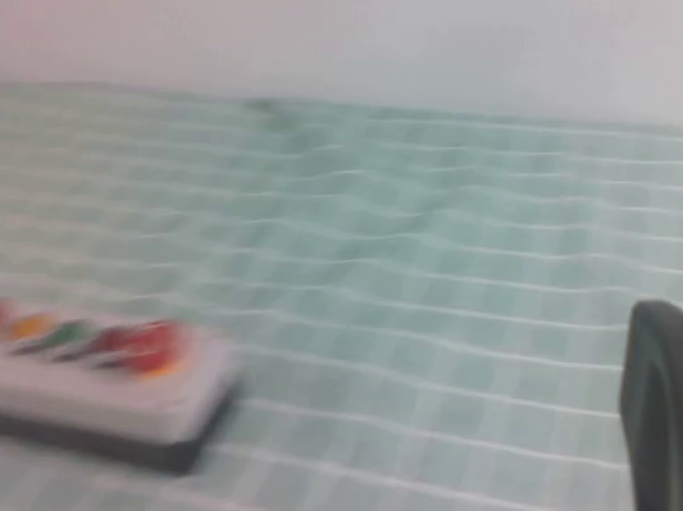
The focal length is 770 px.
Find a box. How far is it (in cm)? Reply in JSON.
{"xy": [106, 388], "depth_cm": 49.3}
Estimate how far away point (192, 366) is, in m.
0.500
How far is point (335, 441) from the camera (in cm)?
52.3
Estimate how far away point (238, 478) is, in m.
0.507
